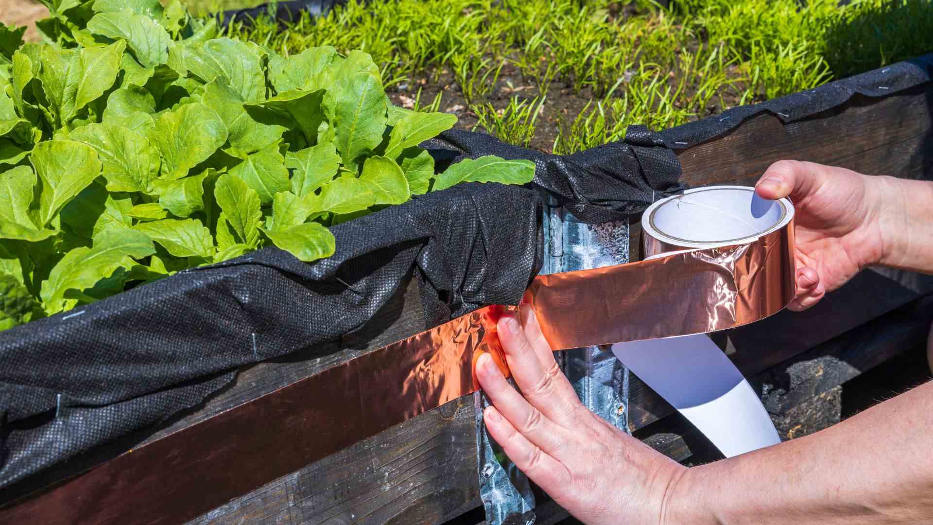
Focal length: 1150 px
### How far into the scene is the green lettuce leaf seen at column 93, row 264, counting from the camera?
29.4 inches

### What margin of depth does the surface at column 736, row 139 have over the surface at column 330, row 360?
9.5 inches

### Find the distance between the surface at column 124, row 140 and the camera.
32.7 inches

### Based on this photo, what's the distance between the green lettuce leaf seen at column 93, row 264 and the surface at column 124, row 140?
4.9 inches

### the depth at the surface at column 248, row 405?
31.2 inches

### How distant is the surface at column 736, row 139 from the surface at column 330, row 360?
18.3 inches

